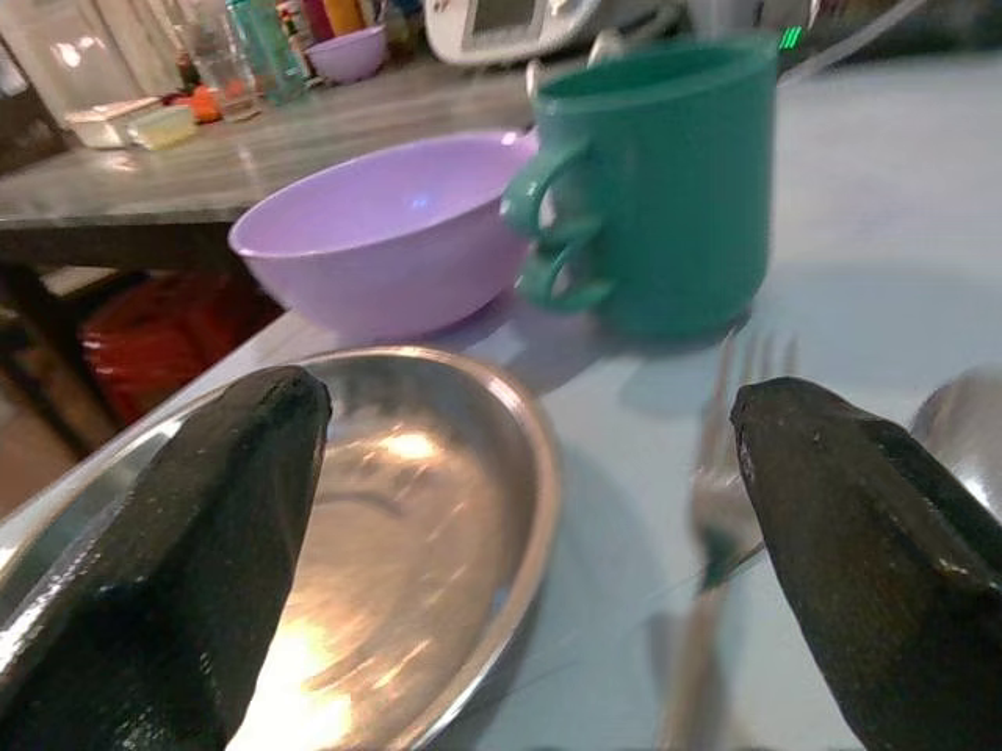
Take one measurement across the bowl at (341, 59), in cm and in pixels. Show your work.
Physical size: about 11.5 cm
Edge pixels: (314, 68), (385, 47)
Apparent size = sqrt((385 - 314)^2 + (68 - 47)^2) = 74 px
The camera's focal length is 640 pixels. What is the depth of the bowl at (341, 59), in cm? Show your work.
Distance from the camera = focal length * physical size / apparent size = 640 * 11.5 / 74 = 99.5 cm
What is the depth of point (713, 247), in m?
0.200
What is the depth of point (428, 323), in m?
0.258
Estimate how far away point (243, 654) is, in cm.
6.8
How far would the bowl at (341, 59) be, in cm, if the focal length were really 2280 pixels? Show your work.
Distance from the camera = focal length * physical size / apparent size = 2280 * 11.5 / 74 = 354.3 cm
